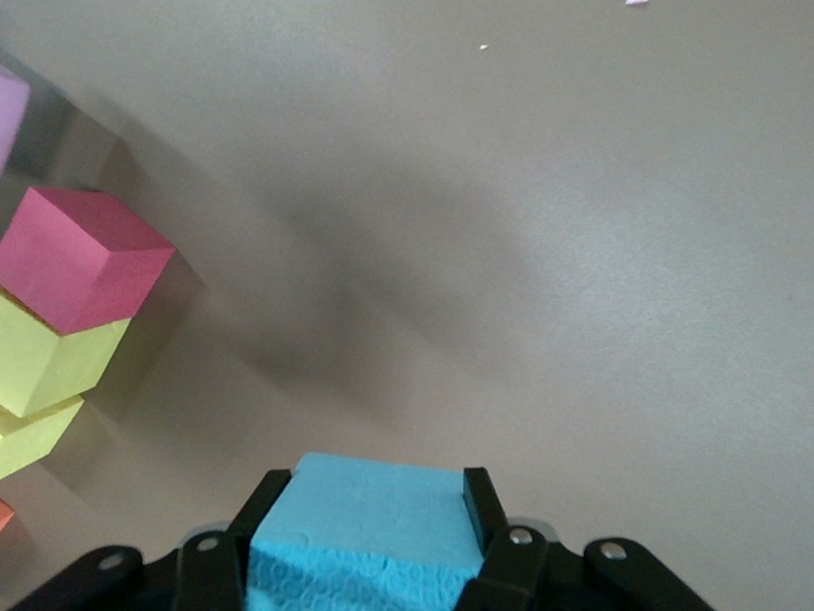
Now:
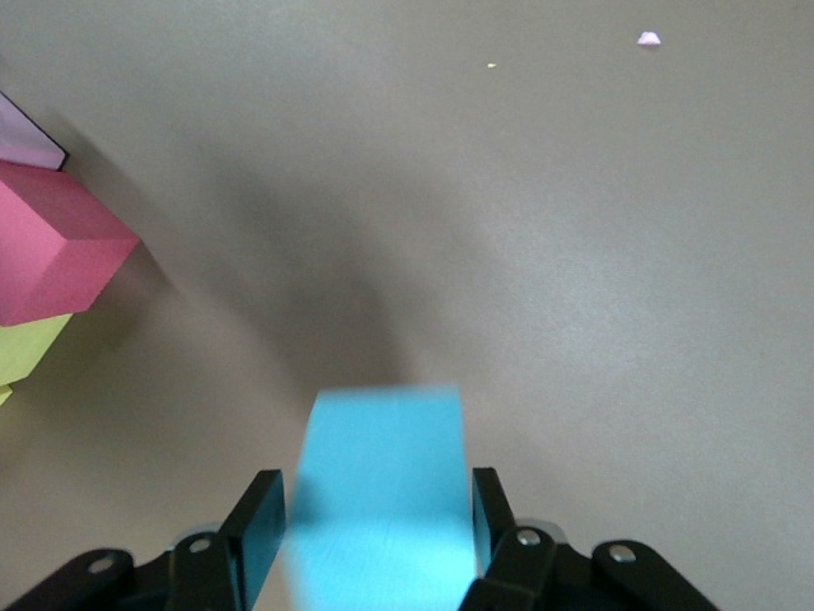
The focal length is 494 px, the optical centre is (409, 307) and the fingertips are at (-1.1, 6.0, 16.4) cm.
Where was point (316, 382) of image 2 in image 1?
[347, 383]
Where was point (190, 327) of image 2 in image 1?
[228, 331]
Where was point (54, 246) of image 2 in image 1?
[100, 258]
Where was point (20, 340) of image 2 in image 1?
[85, 352]
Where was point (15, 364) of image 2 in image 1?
[84, 375]
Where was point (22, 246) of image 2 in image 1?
[73, 259]
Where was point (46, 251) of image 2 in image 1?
[94, 263]
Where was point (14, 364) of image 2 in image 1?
[83, 375]
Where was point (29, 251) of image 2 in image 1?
[80, 264]
